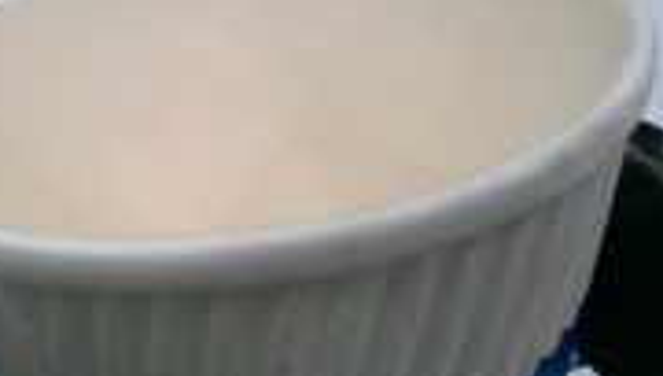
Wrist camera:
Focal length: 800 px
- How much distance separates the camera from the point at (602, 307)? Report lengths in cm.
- About 9.6 centimeters.
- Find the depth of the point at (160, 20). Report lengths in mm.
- About 102 millimeters.
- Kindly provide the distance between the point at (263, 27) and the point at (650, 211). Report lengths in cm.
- About 4.9 centimeters.
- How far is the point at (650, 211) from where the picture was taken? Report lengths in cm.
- About 8.8 centimeters.
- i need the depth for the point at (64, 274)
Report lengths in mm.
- About 51 millimeters.
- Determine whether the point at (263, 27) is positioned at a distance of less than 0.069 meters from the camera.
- No.
